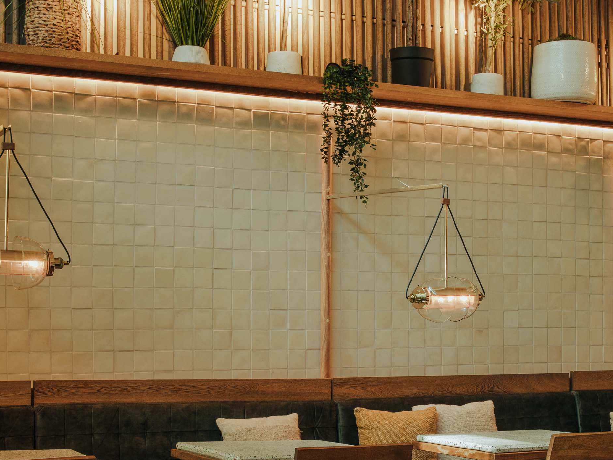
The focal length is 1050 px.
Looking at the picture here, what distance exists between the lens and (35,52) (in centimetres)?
588

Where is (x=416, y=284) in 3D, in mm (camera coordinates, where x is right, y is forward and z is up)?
(748, 7083, -372)

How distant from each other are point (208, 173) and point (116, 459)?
182 cm

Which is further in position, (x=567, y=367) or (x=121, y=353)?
(x=567, y=367)

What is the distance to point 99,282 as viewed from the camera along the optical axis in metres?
6.26

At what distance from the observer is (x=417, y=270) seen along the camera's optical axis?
7.09 metres

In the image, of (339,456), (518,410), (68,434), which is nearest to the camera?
(339,456)

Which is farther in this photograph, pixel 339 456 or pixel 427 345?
pixel 427 345

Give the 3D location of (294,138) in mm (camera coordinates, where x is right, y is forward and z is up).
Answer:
(-76, 6819, 591)

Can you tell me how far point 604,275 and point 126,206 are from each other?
357cm

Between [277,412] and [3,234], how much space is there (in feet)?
6.56

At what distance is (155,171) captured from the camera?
6443 millimetres

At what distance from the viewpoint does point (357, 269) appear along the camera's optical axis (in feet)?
22.7

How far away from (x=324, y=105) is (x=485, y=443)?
254cm

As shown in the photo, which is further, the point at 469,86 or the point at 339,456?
the point at 469,86

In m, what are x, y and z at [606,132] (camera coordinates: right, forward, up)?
(2.25, 7.74, 0.73)

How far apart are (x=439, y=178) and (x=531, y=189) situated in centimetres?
75

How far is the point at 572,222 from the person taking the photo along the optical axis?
759 cm

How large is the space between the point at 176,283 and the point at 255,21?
5.89 ft

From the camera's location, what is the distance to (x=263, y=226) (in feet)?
21.9

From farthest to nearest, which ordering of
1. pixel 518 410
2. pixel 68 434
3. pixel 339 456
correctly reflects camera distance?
pixel 518 410 > pixel 68 434 > pixel 339 456

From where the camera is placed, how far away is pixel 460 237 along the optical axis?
718 centimetres

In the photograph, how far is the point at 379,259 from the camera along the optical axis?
6.98 m
